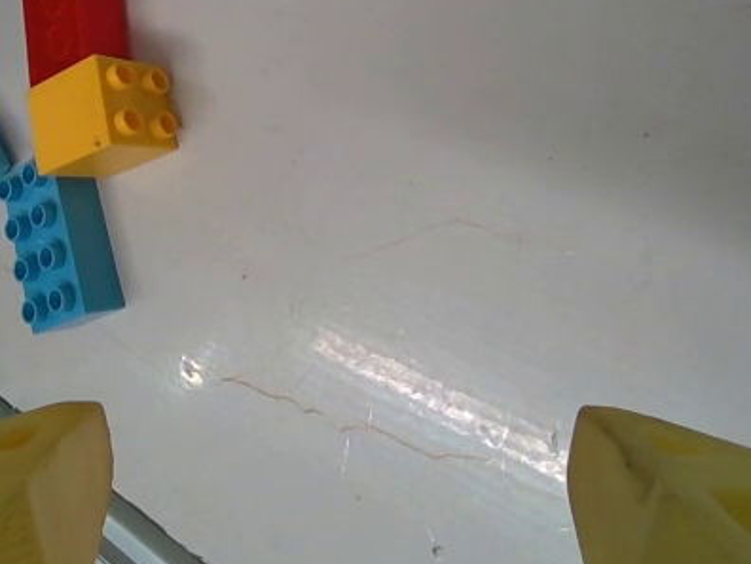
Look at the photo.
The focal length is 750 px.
Query: Approach-axis distance from fingertips to the small blue brick at (x=65, y=270), please. Use cm.
Result: 16
Query: Need the left-right offset of the yellow-orange brick at (x=103, y=118) wrt the fingertips. Use cm.
Result: 8 left
Query: The gripper needs to line up with the small blue brick at (x=65, y=270); what side-to-side move does that take (cm)?
Result: 10 left
Query: Does the TCP fall short of the yellow-orange brick at (x=103, y=118) after 25 cm along its heading?
Result: no
